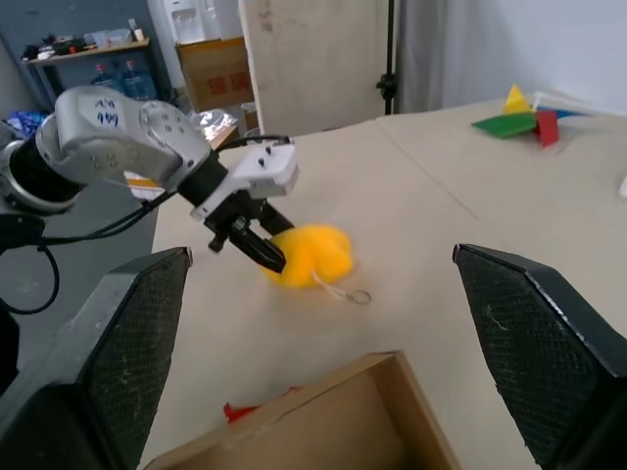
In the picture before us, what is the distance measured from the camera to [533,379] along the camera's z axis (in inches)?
2.79

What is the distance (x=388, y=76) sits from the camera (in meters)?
1.10

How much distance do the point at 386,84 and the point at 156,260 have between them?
1134 millimetres

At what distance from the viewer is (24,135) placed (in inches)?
13.30

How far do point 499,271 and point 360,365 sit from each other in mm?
169

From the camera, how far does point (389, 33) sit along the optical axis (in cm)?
114.8

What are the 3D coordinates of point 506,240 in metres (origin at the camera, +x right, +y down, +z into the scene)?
(0.221, 0.006, 0.429)

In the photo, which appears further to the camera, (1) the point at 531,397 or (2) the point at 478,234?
(2) the point at 478,234

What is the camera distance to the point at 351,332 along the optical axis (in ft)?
1.14

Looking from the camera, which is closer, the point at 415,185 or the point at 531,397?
the point at 531,397

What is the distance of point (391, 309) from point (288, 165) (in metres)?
0.16

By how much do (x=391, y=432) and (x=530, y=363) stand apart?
20.8cm

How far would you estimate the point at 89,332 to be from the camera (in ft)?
0.20

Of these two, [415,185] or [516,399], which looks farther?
[415,185]

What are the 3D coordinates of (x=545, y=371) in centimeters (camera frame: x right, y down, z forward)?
(4.2, 2.4, 6.8)

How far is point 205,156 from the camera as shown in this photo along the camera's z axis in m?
0.33

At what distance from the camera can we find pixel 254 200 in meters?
0.34

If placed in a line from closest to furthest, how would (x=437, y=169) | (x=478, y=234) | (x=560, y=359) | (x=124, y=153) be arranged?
(x=560, y=359) < (x=124, y=153) < (x=478, y=234) < (x=437, y=169)

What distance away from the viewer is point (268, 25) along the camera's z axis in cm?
115.0

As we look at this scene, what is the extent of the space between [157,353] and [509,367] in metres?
0.07

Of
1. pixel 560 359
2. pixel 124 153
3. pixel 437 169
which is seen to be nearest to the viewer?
pixel 560 359

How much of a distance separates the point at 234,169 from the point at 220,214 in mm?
41

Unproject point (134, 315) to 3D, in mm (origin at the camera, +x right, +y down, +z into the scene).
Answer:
(-32, 15, 70)
